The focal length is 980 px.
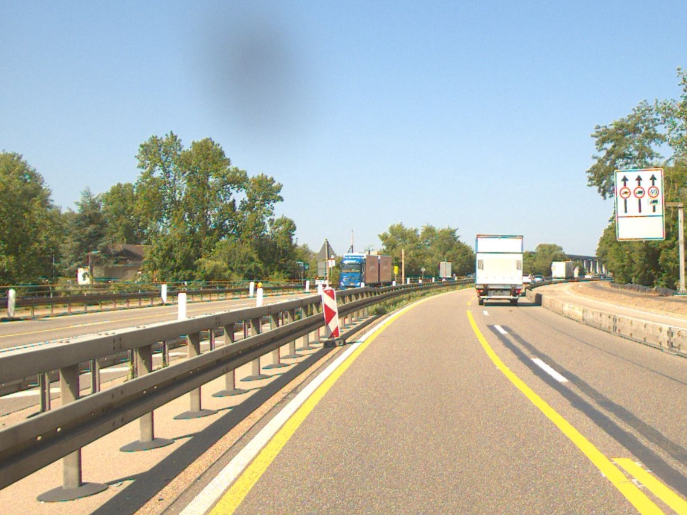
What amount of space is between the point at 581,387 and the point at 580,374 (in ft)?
6.23

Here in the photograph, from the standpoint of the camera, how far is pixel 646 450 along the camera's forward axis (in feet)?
26.7

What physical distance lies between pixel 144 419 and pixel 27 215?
49380 mm

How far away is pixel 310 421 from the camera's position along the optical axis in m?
9.96

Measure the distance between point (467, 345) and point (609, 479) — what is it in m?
13.5

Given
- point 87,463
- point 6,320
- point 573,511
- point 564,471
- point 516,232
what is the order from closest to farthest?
point 573,511
point 564,471
point 87,463
point 6,320
point 516,232

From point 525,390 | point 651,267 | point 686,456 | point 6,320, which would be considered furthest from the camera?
point 651,267

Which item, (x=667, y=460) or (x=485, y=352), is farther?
(x=485, y=352)

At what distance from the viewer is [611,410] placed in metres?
10.7

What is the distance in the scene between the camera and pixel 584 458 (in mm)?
7964

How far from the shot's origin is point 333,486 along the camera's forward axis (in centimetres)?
694

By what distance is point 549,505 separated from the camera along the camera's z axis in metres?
6.40

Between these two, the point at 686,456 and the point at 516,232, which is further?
the point at 516,232

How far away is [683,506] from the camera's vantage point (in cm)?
626

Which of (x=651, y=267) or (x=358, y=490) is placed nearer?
(x=358, y=490)

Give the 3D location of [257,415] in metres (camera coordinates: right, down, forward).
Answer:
(-0.91, 1.61, 10.54)

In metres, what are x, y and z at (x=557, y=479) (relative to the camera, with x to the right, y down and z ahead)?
(1.60, 1.58, 7.17)

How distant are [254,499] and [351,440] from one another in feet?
7.53

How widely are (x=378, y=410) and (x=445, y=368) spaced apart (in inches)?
194

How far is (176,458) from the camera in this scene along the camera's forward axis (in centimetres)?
838

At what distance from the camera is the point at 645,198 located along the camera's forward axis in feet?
196

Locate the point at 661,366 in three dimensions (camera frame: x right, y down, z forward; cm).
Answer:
(537, 175, 1610)

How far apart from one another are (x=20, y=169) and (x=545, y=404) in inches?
1929
